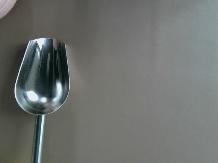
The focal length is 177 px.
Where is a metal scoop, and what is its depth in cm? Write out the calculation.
Position in the image: (43, 79)
Opposite edges: (14, 93), (59, 107)
Apparent span = sqrt((59 - 14)^2 + (107 - 93)^2) = 47 px
Actual span: about 8.6 cm
Distance = focal length * actual span / apparent span = 177 * 8.6 / 47 = 32.4 cm
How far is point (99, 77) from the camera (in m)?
0.360
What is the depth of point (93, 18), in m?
0.358
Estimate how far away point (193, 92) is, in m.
0.360
